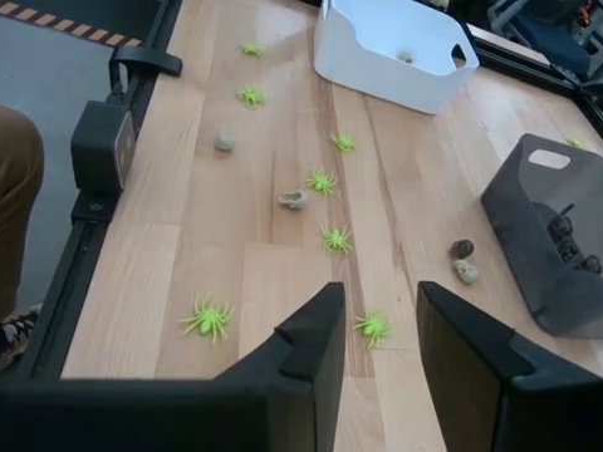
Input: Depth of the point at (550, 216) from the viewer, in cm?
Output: That's 46.9 centimeters.
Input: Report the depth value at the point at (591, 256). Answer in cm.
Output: Its depth is about 41.9 centimeters.
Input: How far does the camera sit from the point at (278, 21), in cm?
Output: Maybe 55.0 centimeters.
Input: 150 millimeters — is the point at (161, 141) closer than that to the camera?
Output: No.
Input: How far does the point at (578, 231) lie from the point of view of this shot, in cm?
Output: Somewhere near 45.0 centimeters.
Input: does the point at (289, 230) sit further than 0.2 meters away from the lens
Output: Yes.
